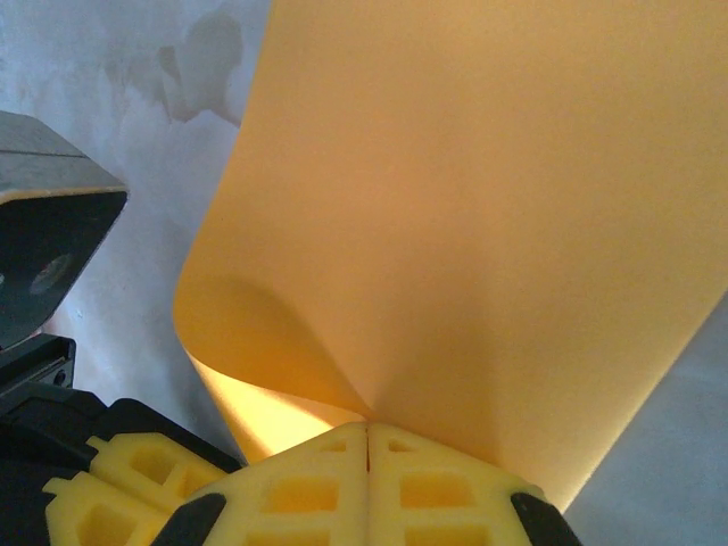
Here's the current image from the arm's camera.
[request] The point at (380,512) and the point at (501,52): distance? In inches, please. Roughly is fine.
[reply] 3in
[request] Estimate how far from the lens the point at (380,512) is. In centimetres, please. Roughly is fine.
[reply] 6cm
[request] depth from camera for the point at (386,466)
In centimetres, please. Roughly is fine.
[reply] 7cm
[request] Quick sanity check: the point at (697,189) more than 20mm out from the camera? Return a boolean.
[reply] true
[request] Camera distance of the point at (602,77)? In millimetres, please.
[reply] 61mm
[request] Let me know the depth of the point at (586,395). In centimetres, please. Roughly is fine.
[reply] 7cm
